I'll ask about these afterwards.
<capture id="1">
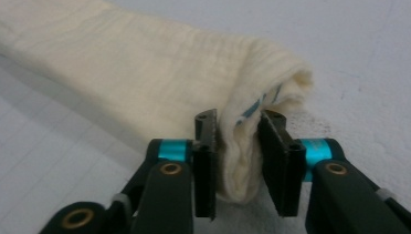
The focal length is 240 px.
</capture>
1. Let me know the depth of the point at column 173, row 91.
4.3 inches
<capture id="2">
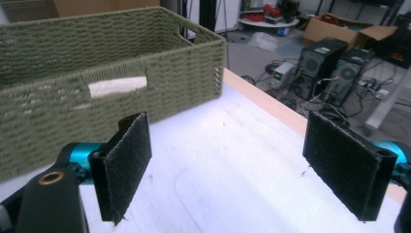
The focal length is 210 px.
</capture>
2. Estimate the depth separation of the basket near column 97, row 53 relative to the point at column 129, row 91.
7.2 inches
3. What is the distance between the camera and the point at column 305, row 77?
59.5 inches
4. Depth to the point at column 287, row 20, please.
106.9 inches
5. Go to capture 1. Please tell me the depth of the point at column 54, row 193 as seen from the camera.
4.7 inches
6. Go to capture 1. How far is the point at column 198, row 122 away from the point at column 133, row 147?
2.1 inches
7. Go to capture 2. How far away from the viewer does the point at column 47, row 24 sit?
16.2 inches
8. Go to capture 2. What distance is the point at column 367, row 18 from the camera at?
94.1 inches
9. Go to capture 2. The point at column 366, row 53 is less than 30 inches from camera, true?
Nope
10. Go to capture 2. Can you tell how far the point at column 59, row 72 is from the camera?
18.5 inches
